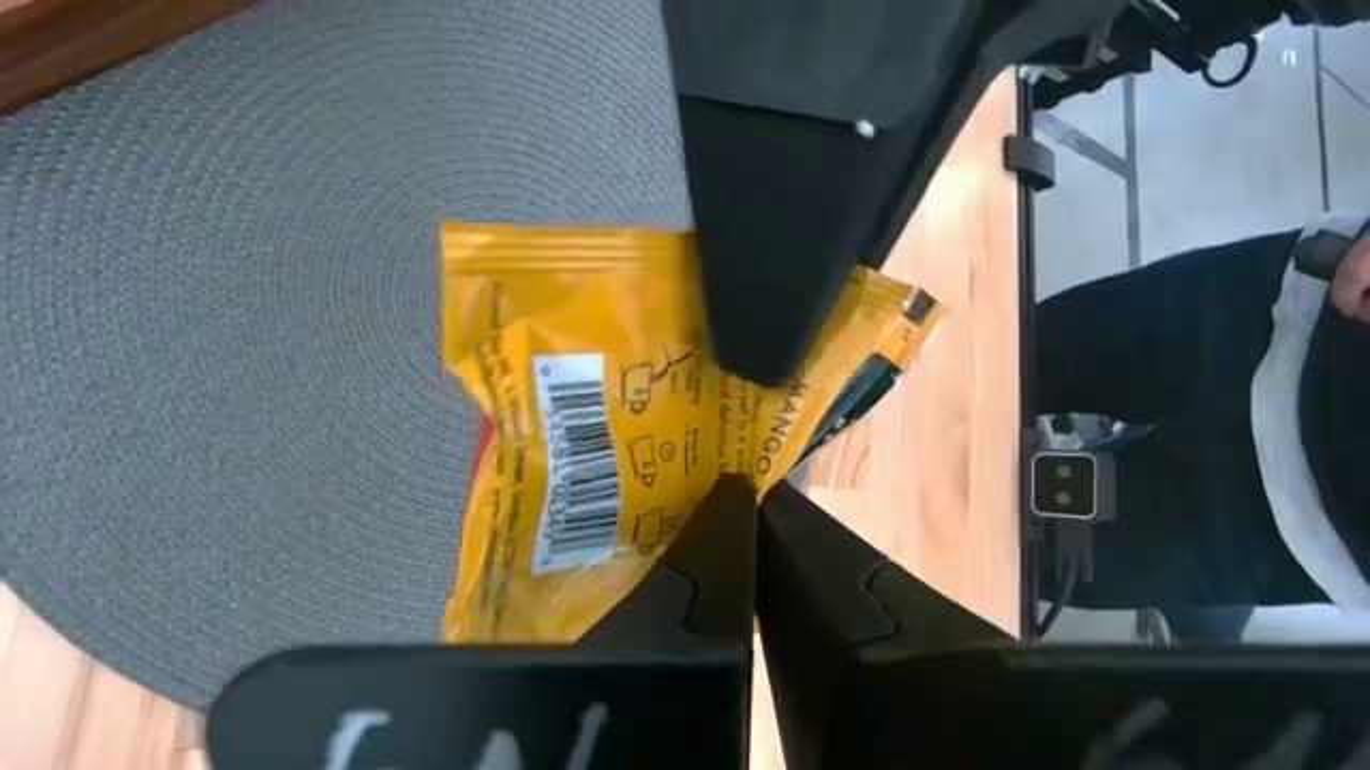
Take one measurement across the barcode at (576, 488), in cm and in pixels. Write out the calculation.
Actual span ≈ 3.3 cm
Edge pixels: (576, 356), (576, 567)
Span in the image = 567 − 356 = 211 px
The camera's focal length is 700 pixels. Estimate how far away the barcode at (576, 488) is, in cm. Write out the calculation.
Distance from the camera = focal length × actual span ÷ span in the image = 700 × 3.3 ÷ 211 = 10.9 cm
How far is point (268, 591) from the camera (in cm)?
25.1
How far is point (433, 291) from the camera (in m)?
0.292
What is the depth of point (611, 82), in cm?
34.4
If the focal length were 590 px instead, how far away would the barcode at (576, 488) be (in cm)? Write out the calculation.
Distance from the camera = focal length × actual span ÷ span in the image = 590 × 3.3 ÷ 211 = 9.2 cm
